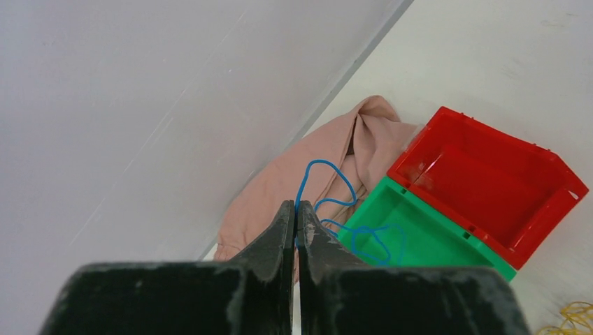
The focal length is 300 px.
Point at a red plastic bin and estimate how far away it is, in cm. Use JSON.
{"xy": [501, 185], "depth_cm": 40.2}
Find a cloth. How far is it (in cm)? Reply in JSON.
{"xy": [359, 141], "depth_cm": 46.7}
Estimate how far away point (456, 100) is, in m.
0.475
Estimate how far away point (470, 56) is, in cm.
48.8
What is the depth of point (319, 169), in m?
0.495
